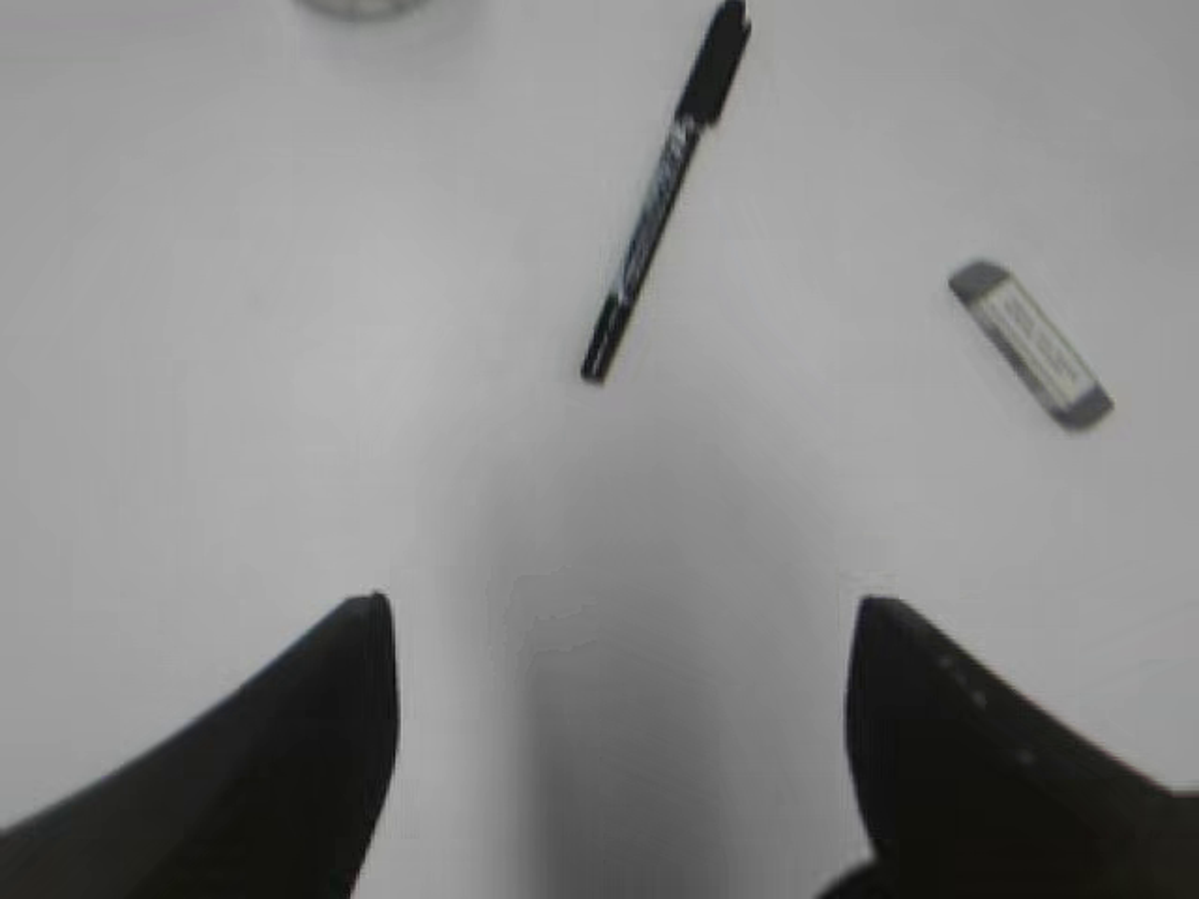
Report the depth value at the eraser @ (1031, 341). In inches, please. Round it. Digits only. 12
